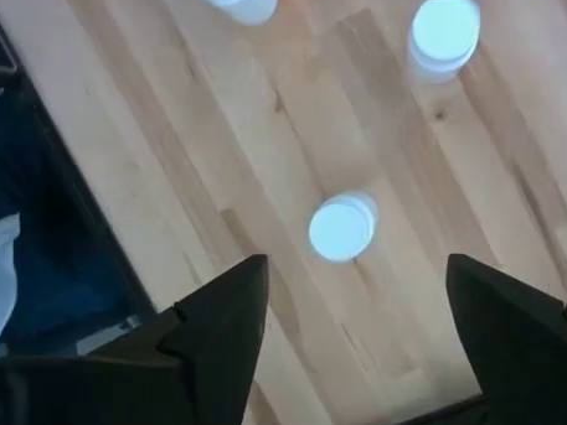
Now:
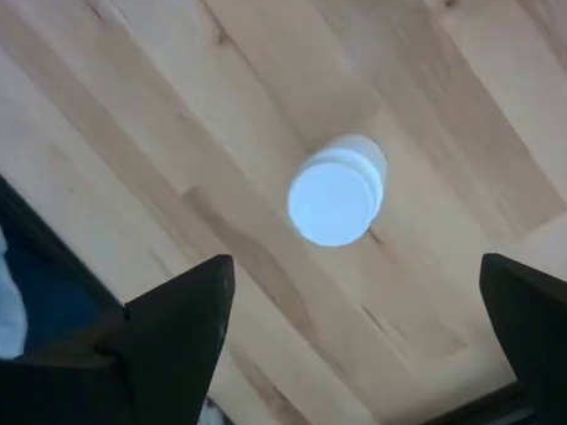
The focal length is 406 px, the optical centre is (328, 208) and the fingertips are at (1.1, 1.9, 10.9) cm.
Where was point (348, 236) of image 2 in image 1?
[346, 255]
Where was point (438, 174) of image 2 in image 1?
[414, 230]
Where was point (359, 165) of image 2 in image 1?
[363, 210]
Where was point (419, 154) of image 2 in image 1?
[403, 213]
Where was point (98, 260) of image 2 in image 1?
[138, 253]
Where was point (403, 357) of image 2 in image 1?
[365, 370]
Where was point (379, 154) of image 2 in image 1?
[374, 207]
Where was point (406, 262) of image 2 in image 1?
[380, 293]
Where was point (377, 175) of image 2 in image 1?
[372, 221]
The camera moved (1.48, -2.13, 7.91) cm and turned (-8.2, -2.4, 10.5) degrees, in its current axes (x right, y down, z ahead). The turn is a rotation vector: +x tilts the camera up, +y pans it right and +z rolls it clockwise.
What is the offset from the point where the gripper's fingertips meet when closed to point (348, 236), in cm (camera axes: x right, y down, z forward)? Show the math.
In image 1: (346, 255)
Lens distortion: small
Corrected for the turn = (346, 255) rotated by (8.2, 2.4, -10.5) degrees = (366, 191)
Disparity in y = 191 − 236 = -45 px
Pixels from centre = 191 − 208 = -17 px
Depth = (focal length × move down − pixels from centre × move ahead) ÷ disparity = (406 × (-2.13) − (-17) × 7.91) ÷ (-45) = (-864.78 − (-134.47)) ÷ (-45) = -730.31 ÷ (-45) = 16.2 cm
Right of the camera = (x − centre x) × depth ÷ focal length = (348 − 328) × 16.2 ÷ 406 = 0.8 cm
Down from the camera = (y − centre y) × depth ÷ focal length = (236 − 208) × 16.2 ÷ 406 = 1.1 cm
Offset = (right, down, depth) − fingertips = (0.8, 1.1, 16.2) − (1.1, 1.9, 10.9) = (-0.3, -0.8, 5.3) cm
Between the fingers? no
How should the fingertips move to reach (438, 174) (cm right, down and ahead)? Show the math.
In image 1: (414, 230)
Lens distortion: small
Corrected for the turn = (414, 230) rotated by (8.2, 2.4, -10.5) degrees = (430, 154)
Disparity in y = 154 − 174 = -20 px
Pixels from centre = 154 − 208 = -54 px
Depth = (focal length × move down − pixels from centre × move ahead) ÷ disparity = (406 × (-2.13) − (-54) × 7.91) ÷ (-20) = (-864.78 − (-427.14)) ÷ (-20) = -437.64 ÷ (-20) = 21.9 cm
Right of the camera = (x − centre x) × depth ÷ focal length = (438 − 328) × 21.9 ÷ 406 = 5.9 cm
Down from the camera = (y − centre y) × depth ÷ focal length = (174 − 208) × 21.9 ÷ 406 = -1.8 cm
Offset = (right, down, depth) − fingertips = (5.9, -1.8, 21.9) − (1.1, 1.9, 10.9) = (4.8, -3.7, 11.0) cm
Between the fingers? no
